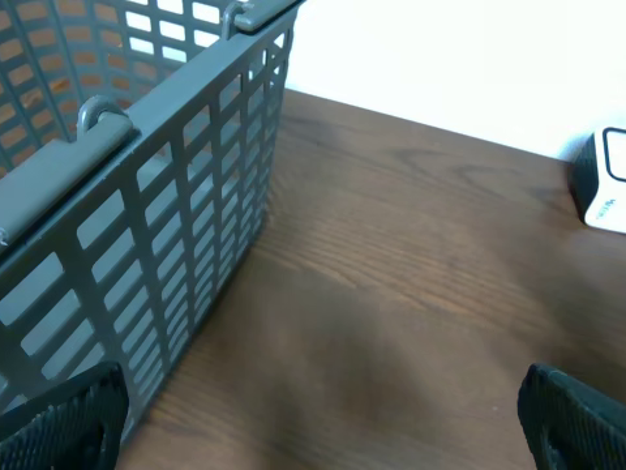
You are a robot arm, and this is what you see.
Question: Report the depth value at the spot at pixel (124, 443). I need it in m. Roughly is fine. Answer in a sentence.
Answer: The range from the camera to the spot at pixel (124, 443) is 0.32 m.

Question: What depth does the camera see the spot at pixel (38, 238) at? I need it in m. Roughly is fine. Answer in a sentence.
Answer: The camera sees the spot at pixel (38, 238) at a depth of 0.12 m.

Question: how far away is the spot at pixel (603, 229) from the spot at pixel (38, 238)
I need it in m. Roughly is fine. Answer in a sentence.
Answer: A straight line from the spot at pixel (38, 238) to the spot at pixel (603, 229) would be 0.61 m long.

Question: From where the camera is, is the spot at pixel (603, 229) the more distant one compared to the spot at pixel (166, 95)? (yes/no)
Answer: yes

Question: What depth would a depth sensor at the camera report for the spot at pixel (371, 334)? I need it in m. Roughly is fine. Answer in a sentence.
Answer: The z-distance from the camera to the spot at pixel (371, 334) is 0.40 m.

